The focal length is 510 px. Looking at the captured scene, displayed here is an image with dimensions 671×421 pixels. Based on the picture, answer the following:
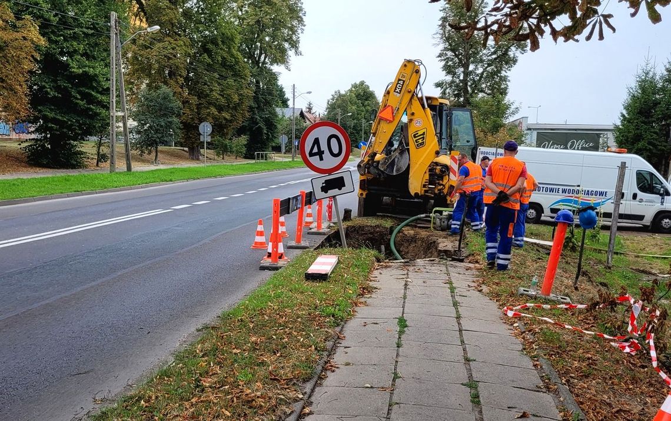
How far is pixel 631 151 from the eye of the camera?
2661 centimetres

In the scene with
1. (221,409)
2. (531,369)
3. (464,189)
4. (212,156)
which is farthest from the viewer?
(212,156)

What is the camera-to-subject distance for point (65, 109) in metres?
27.2

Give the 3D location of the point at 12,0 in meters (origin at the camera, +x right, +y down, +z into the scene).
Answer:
(-14.43, -9.38, 22.72)

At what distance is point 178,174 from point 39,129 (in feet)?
24.1

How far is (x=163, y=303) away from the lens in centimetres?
595

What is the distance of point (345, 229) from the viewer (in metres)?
11.0

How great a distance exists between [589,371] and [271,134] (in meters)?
55.0

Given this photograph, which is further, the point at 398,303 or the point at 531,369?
the point at 398,303

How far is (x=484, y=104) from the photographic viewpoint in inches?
1170

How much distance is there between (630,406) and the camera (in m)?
3.50

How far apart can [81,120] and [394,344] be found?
28.0 metres

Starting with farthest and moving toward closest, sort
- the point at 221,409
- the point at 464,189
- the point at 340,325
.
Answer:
the point at 464,189, the point at 340,325, the point at 221,409

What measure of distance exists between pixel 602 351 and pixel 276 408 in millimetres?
2945

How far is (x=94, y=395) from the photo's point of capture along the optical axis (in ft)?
12.1

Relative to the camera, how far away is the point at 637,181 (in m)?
16.2

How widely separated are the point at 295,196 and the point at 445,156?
3.97 meters

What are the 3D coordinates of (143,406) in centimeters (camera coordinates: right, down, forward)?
(-122, 125, 324)

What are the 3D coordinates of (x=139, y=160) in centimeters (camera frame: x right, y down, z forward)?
(-1474, -378, 3825)

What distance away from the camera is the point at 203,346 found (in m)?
4.25

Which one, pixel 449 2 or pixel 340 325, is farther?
pixel 340 325

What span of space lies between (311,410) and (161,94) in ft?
119

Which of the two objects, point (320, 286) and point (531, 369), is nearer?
point (531, 369)
